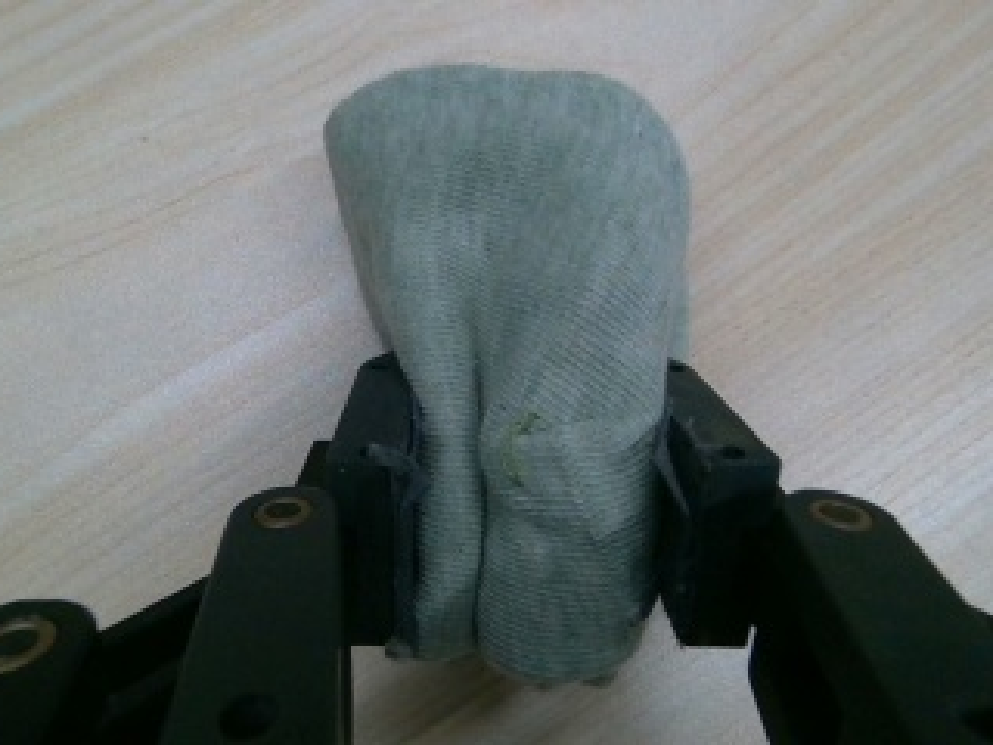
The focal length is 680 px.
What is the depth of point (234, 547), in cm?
6.5
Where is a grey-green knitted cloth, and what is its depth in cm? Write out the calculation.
Position in the image: (510, 178)
Endpoints: (493, 70), (573, 679)
Size in the image = √((573 − 493)² + (679 − 70)²) = 614 px
Real size ≈ 7.9 cm
Depth = focal length × real size / size in the image = 680 × 7.9 / 614 = 8.7 cm
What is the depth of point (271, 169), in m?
0.126
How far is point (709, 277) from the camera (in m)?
0.121
